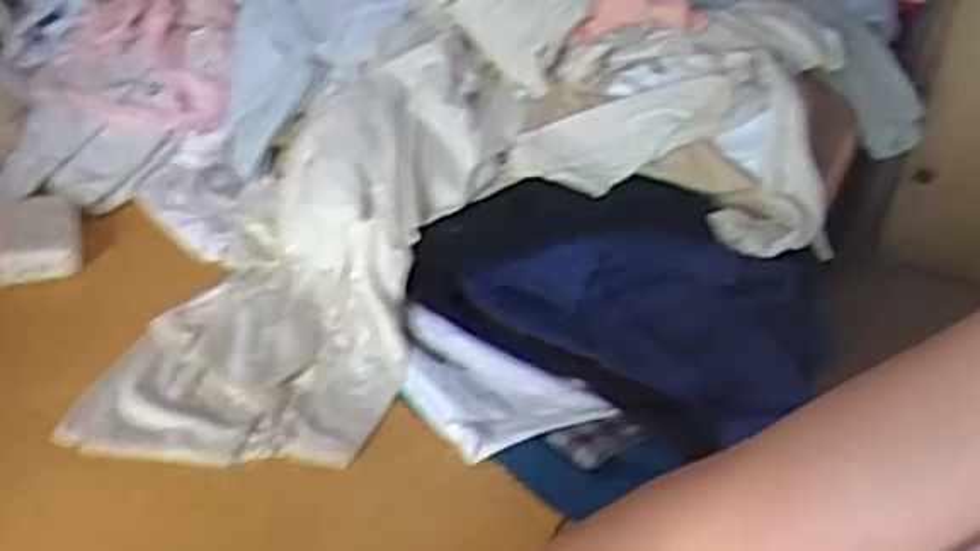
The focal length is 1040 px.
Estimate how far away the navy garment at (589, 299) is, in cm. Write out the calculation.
Endpoints: (463, 207), (813, 394)
Actual size ~ 32.7 cm
Size in pixels = sqrt((813 - 463)**2 + (394 - 207)**2) = 397 px
Depth = focal length * actual size / size in pixels = 1040 * 32.7 / 397 = 85.7 cm
